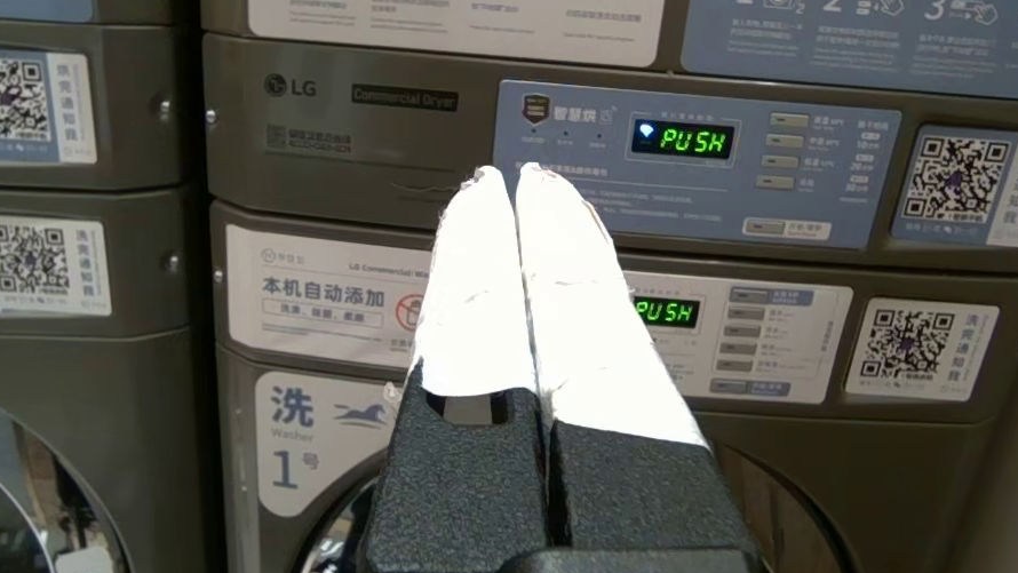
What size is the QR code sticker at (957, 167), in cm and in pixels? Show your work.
Actual size ≈ 6.2 cm
Edges: (952, 221), (961, 138)
Size in the image = √((961 − 952)² + (221 − 138)²) = 83 px
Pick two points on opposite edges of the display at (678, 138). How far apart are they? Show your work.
Actual size ≈ 7.0 cm
Edges: (633, 135), (732, 143)
Size in the image = √((732 − 633)² + (143 − 135)²) = 99 px
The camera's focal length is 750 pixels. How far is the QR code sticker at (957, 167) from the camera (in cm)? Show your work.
Distance = focal length × actual size ÷ size in the image = 750 × 6.2 ÷ 83 = 56.0 cm
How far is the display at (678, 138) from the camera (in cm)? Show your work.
Distance = focal length × actual size ÷ size in the image = 750 × 7.0 ÷ 99 = 53.0 cm
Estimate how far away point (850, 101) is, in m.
0.51
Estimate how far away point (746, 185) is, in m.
0.54
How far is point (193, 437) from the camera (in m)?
0.71
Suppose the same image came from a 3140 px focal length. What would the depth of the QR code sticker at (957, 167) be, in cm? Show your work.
Distance = focal length × actual size ÷ size in the image = 3140 × 6.2 ÷ 83 = 234.6 cm
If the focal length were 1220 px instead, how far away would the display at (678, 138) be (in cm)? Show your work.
Distance = focal length × actual size ÷ size in the image = 1220 × 7.0 ÷ 99 = 86.3 cm
